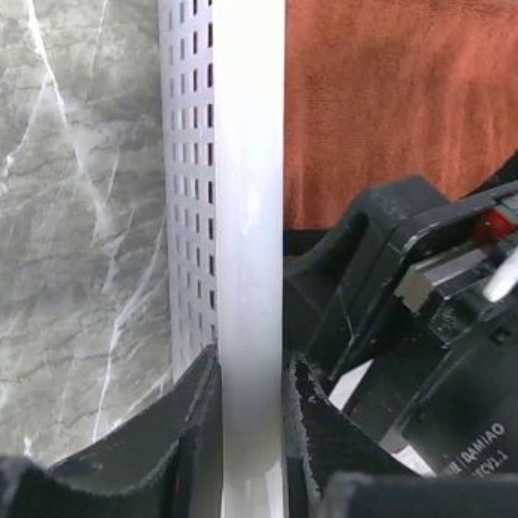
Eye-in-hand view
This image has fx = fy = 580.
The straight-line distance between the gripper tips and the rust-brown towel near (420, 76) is 18.5 cm.
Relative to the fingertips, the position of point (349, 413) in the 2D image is lower.
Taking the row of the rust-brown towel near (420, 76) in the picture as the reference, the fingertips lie below it.
